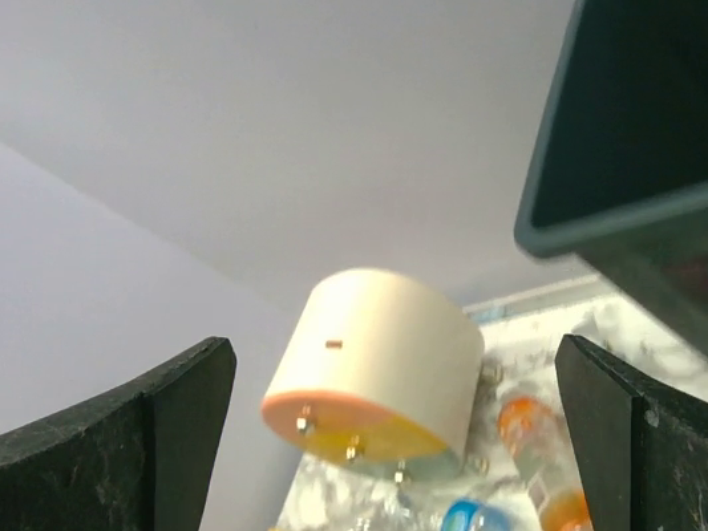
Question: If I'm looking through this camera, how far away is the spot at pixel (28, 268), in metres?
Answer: The z-distance from the camera to the spot at pixel (28, 268) is 0.927 metres.

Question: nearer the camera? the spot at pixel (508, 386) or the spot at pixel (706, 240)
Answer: Checking the spot at pixel (508, 386) against the spot at pixel (706, 240), the one with less depth is the spot at pixel (706, 240).

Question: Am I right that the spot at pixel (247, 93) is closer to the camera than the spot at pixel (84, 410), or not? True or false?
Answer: False

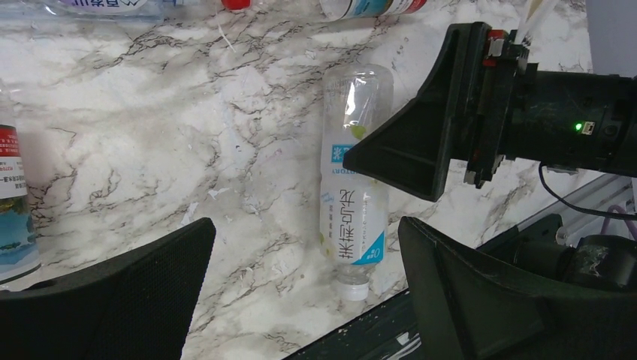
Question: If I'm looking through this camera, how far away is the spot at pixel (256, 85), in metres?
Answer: The z-distance from the camera to the spot at pixel (256, 85) is 0.294 metres.

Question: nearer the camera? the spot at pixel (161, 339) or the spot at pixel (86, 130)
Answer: Checking the spot at pixel (161, 339) against the spot at pixel (86, 130), the one with less depth is the spot at pixel (161, 339).

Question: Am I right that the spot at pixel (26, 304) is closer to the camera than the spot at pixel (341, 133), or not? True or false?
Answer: True

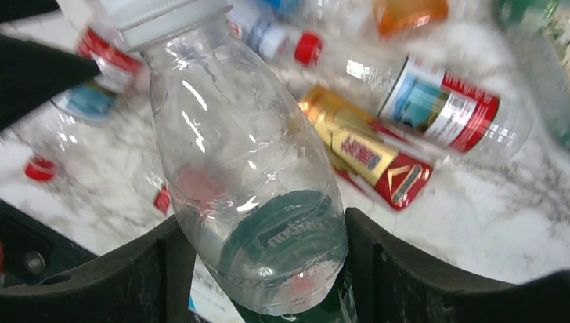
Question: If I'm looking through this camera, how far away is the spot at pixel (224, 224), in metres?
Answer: The z-distance from the camera to the spot at pixel (224, 224) is 0.110 metres.

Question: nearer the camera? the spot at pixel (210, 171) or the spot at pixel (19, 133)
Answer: Checking the spot at pixel (210, 171) against the spot at pixel (19, 133), the one with less depth is the spot at pixel (210, 171).

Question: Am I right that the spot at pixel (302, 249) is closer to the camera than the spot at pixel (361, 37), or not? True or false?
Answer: True

